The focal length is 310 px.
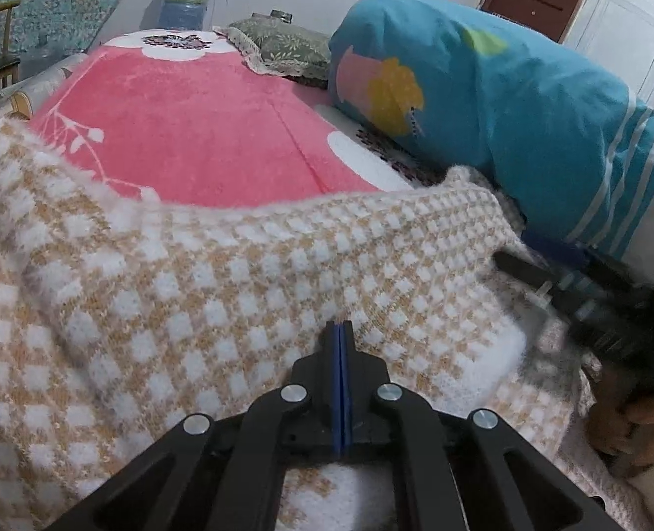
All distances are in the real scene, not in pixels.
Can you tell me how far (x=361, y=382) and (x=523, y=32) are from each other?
0.358 meters

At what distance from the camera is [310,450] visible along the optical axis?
0.229ft

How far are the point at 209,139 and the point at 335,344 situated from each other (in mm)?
169

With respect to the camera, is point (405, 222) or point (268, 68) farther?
point (268, 68)

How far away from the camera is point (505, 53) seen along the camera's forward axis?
204 mm

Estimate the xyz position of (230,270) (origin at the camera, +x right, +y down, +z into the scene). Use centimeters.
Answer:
(-3.2, 0.2, 9.7)

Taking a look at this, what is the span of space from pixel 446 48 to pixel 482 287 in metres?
0.237

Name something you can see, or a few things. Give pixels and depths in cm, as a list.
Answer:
- blue bedding roll (517,92): 20.5 cm
- white ribbed hem (493,360): 13.8 cm
- tan-and-white checked knit garment (210,286): 9.1 cm
- pink blanket (190,127): 19.5 cm

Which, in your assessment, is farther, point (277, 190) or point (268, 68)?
point (268, 68)

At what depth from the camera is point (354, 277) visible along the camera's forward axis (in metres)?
0.135

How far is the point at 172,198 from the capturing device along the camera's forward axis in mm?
142

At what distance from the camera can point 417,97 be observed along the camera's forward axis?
269mm

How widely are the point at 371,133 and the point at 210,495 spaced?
379 millimetres

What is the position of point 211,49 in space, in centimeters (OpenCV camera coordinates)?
(-17.6, -32.6, 35.4)

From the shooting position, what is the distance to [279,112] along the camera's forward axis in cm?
27.1

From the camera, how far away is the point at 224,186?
16.4 centimetres

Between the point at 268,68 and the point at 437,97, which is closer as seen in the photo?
the point at 437,97

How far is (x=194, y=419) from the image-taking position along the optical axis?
67 mm
